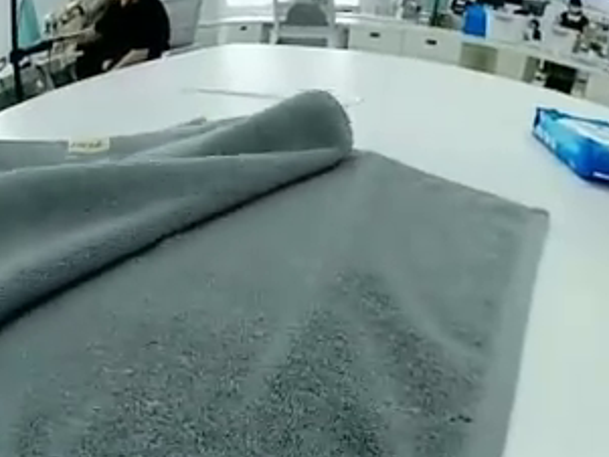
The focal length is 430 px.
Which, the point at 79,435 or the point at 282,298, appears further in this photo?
the point at 282,298

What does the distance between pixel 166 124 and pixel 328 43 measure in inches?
100.50

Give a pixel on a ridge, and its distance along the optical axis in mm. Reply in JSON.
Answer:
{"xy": [126, 183], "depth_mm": 235}

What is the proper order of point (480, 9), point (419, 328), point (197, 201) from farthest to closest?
point (480, 9), point (197, 201), point (419, 328)

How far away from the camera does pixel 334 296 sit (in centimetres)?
17.1

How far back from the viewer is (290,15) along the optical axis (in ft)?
9.116

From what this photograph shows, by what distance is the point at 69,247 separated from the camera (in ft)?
0.656

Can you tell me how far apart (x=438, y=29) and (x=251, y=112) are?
94.42 inches

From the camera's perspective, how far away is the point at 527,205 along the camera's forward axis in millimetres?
282

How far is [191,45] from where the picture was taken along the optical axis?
2.231 m

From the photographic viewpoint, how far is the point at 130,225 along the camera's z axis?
0.221m

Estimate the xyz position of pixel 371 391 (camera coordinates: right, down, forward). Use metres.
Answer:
(0.020, 0.052, 0.128)

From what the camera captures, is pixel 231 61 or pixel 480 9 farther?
pixel 480 9

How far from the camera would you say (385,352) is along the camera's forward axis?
143 mm

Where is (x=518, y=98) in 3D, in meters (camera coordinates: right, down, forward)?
(0.355, -0.237, 0.646)

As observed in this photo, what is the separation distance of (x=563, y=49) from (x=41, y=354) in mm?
3260

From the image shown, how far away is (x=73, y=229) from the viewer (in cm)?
21.6

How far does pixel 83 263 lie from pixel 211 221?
7.9 cm

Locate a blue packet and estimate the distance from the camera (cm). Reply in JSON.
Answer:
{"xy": [601, 148], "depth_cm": 32.7}

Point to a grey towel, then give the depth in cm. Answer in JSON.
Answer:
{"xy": [247, 354], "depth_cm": 14.5}
